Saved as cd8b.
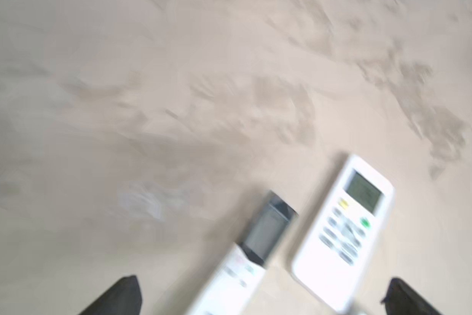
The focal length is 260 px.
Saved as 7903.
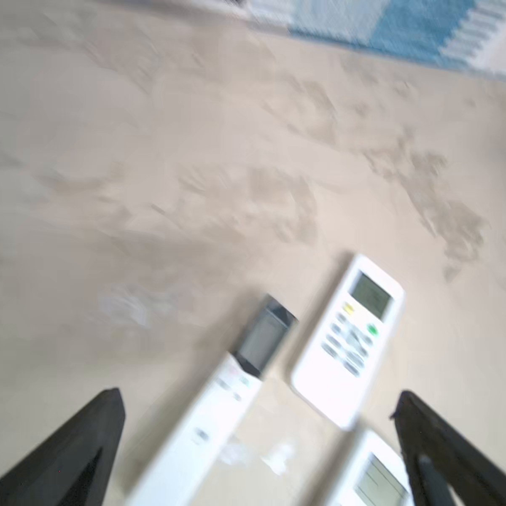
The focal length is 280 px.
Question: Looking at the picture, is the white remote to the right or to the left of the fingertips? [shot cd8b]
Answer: Right.

